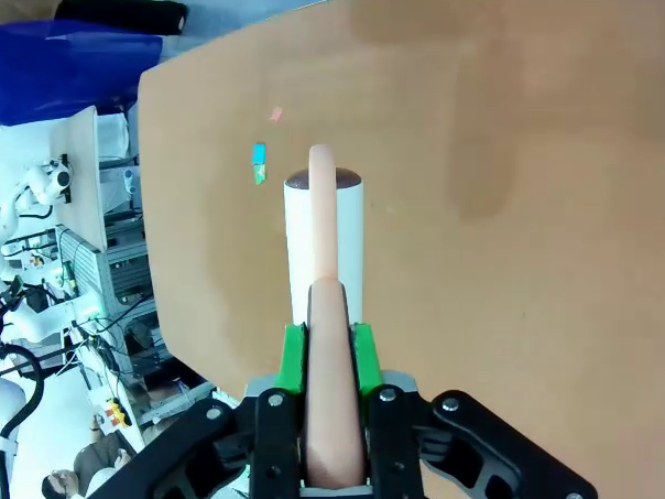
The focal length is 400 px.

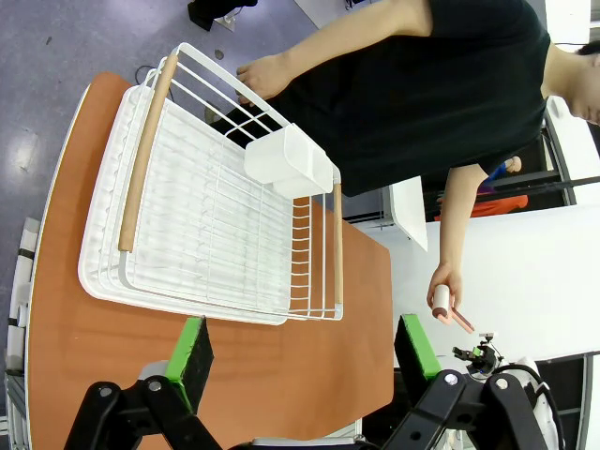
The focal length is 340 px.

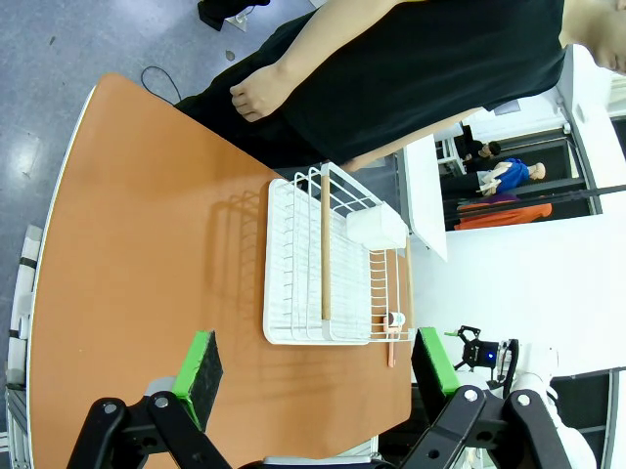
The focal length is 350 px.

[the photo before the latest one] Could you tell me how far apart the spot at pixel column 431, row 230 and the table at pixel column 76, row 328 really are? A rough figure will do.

2.03 metres

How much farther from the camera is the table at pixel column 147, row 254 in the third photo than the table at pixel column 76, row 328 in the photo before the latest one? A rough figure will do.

0.10 metres

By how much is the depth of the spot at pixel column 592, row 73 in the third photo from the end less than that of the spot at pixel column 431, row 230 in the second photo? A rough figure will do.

1.79 metres

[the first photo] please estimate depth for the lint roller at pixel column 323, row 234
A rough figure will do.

0.17 metres

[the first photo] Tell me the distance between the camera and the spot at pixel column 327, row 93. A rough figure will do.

0.41 metres

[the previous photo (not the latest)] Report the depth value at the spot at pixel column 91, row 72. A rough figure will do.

1.15 metres

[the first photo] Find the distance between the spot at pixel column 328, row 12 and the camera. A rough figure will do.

0.39 metres

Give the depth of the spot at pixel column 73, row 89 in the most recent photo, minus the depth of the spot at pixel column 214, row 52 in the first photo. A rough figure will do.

0.53 metres

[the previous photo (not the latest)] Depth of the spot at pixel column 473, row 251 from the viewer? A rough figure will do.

1.77 metres

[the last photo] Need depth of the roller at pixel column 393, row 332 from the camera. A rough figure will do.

0.96 metres

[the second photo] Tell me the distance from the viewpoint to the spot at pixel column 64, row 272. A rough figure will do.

0.32 metres

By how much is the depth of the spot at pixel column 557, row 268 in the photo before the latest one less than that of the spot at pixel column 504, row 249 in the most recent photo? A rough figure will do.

0.31 metres

